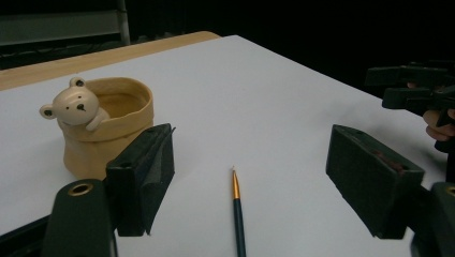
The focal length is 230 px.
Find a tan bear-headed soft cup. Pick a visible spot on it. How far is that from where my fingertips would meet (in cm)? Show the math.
Where the fingertips would meet: pixel (247, 144), depth: about 11.4 cm
Tan bear-headed soft cup: pixel (93, 147), depth: about 18.7 cm
Ahead = object depth - fingertip depth = 18.7 - 11.4 = 7.3 cm
Right of the fingertips: about -11.8 cm
Down from the fingertips: about 0.7 cm
Total distance = sqrt(ahead^2 + right^2 + down^2) = sqrt(7.3^2 + (-11.8)^2 + 0.7^2) = 13.9 cm
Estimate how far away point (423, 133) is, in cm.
38.2
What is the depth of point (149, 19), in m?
2.09
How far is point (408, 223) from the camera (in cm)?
6.8
